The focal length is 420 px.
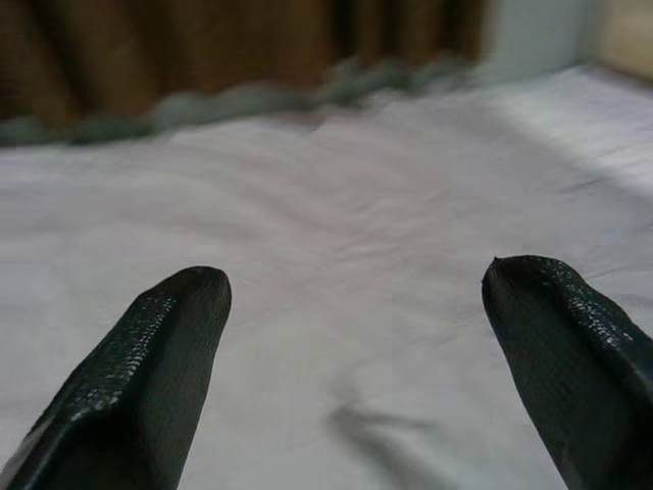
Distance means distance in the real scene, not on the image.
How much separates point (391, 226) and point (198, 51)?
21.83 inches

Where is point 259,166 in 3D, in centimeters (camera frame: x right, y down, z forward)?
(-13.6, -15.2, 79.8)

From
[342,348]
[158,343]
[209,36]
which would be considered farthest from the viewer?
[209,36]

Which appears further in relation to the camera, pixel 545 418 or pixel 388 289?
pixel 388 289

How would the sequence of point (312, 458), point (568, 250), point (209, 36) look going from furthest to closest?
point (209, 36), point (568, 250), point (312, 458)

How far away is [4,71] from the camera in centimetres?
77.6

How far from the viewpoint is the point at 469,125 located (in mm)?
864

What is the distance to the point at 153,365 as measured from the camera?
0.063 meters

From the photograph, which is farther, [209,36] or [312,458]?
[209,36]

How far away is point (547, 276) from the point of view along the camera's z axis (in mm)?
81

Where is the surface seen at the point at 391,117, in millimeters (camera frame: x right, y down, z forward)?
(134, -283, 916)

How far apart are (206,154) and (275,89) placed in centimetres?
23.5

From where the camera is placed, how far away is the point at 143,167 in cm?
81.0

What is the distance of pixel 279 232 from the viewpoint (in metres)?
0.626

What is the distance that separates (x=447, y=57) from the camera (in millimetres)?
986

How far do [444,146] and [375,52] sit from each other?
0.854ft

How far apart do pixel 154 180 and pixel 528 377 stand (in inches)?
31.51

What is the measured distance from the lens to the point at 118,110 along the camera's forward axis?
0.840 m

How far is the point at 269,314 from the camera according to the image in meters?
0.494

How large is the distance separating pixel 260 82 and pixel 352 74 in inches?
8.53

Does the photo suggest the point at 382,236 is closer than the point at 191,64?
Yes

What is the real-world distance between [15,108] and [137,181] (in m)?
0.321

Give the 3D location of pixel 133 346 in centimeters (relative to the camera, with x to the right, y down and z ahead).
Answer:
(-3.1, 1.6, 6.5)
